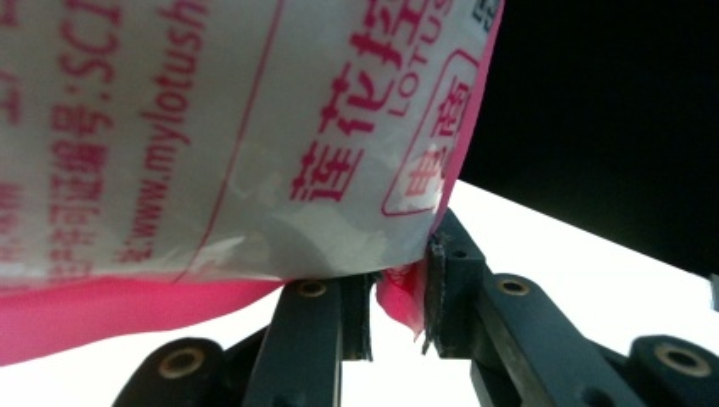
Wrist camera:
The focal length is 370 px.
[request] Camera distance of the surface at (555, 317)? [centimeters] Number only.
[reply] 6.5
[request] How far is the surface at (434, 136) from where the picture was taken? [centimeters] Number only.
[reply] 6.5
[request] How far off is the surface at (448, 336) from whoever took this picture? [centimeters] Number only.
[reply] 8.1
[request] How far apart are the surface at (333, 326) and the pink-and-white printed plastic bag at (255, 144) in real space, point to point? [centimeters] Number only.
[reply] 3.3
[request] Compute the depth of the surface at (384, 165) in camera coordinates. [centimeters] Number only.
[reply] 6.3
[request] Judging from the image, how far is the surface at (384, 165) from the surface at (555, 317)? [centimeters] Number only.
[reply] 4.1
